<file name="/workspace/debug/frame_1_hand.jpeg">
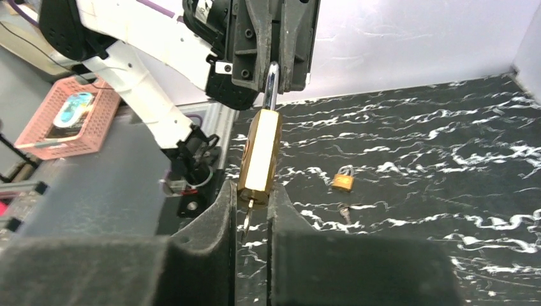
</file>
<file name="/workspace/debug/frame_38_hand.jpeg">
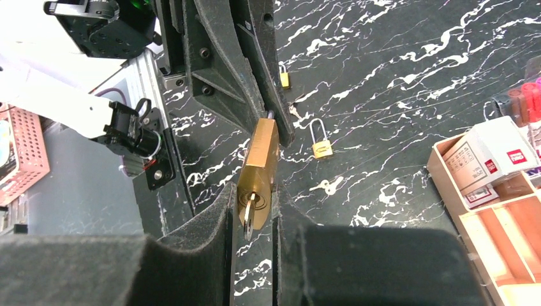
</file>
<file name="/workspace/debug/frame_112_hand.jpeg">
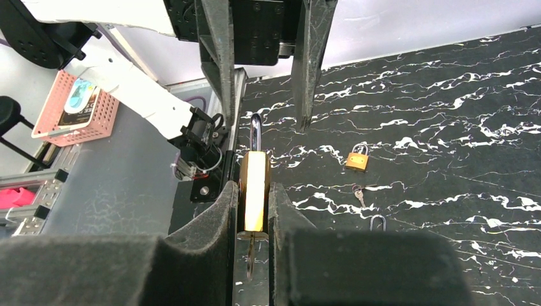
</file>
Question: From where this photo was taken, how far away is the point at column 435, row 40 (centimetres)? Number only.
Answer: 65.6

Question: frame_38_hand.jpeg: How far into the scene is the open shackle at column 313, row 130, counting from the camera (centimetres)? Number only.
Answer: 48.6

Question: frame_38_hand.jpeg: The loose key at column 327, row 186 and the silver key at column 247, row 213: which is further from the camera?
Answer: loose key

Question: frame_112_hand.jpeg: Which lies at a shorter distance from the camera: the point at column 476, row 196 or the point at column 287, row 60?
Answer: point at column 476, row 196

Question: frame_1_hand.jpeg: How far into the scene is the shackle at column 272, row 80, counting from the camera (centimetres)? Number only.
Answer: 14.8

